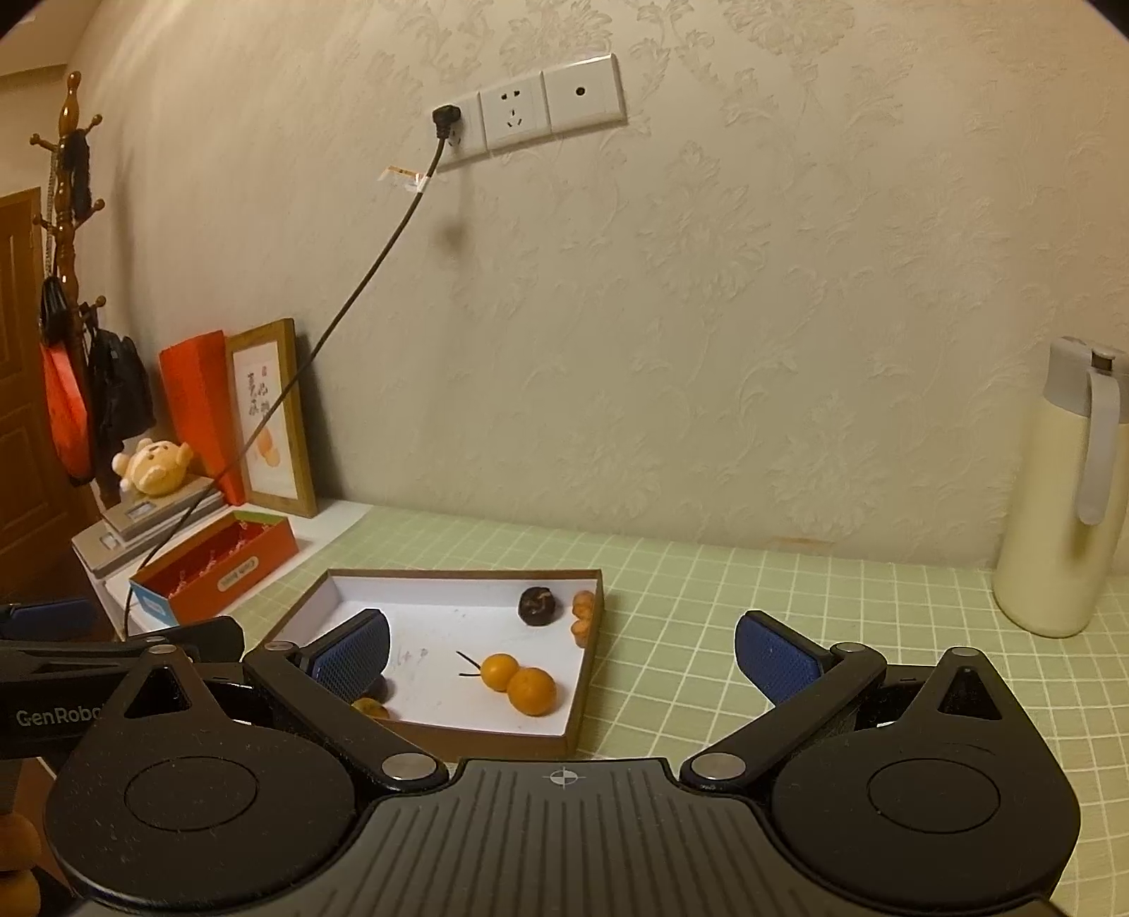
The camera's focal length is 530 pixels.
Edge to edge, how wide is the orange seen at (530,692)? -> Roughly 0.039 metres.
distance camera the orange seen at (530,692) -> It's roughly 0.389 metres from the lens.
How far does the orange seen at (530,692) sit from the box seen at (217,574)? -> I'd say 0.473 metres.
